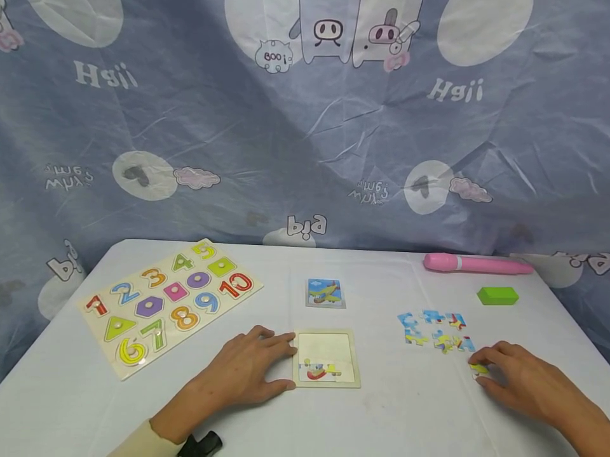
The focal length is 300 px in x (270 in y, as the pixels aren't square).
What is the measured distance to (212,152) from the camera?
1.912ft

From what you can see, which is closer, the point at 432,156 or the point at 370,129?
the point at 370,129

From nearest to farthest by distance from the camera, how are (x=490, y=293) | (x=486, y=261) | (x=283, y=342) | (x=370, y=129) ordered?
(x=283, y=342) < (x=370, y=129) < (x=490, y=293) < (x=486, y=261)

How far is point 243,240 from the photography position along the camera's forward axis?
29.65 inches

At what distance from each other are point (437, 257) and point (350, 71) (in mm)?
458

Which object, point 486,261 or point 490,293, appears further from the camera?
point 486,261

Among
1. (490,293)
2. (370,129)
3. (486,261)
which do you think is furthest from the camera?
(486,261)

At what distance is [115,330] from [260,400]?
12.16 inches

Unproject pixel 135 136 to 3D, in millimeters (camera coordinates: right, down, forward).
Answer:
(-323, -195, 563)

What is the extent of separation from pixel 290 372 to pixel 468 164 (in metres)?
0.564

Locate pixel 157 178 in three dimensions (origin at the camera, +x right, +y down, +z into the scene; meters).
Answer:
(-0.313, -0.117, 0.628)

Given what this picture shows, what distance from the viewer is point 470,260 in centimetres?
68.2

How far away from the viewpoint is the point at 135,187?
64.2cm

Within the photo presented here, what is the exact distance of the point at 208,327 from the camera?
55.6 cm

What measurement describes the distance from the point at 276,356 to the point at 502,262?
0.550 m

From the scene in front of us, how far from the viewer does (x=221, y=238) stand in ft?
2.466

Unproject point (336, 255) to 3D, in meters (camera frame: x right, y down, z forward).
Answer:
(0.074, 0.071, 0.719)

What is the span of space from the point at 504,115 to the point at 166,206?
70.9 cm

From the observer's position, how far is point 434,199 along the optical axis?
2.209 ft

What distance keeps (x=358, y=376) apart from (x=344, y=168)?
0.400 meters

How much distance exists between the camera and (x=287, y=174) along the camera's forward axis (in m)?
0.605

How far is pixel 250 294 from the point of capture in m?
0.621

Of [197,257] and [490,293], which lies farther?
[197,257]
